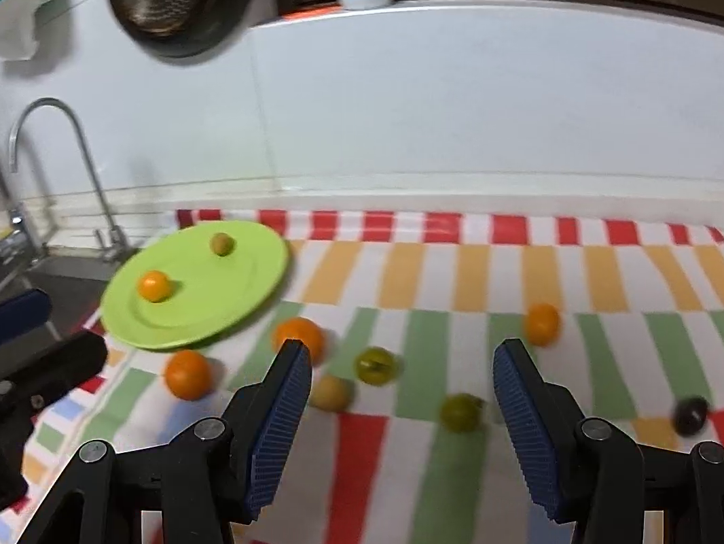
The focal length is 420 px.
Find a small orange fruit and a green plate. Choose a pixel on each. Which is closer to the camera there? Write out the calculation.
Small orange fruit: at (295, 327), depth ~ 30.7 cm
Green plate: at (216, 290), depth ~ 40.0 cm
Compare the depths: 30.7 < 40.0
Closer to the camera: small orange fruit
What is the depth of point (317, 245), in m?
0.470
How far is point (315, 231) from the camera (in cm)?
48.8
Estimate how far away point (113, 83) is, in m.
0.447
